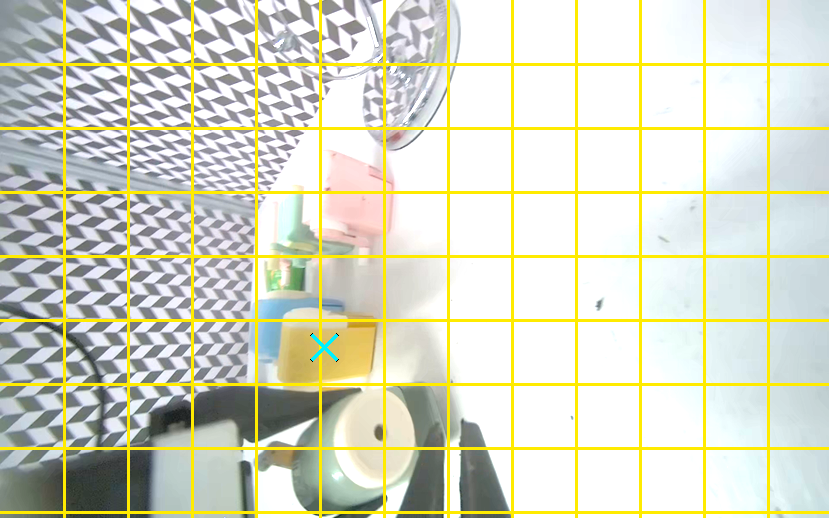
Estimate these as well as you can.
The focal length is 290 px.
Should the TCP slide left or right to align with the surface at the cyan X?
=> left
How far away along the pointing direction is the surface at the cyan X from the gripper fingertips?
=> approximately 14.6 cm
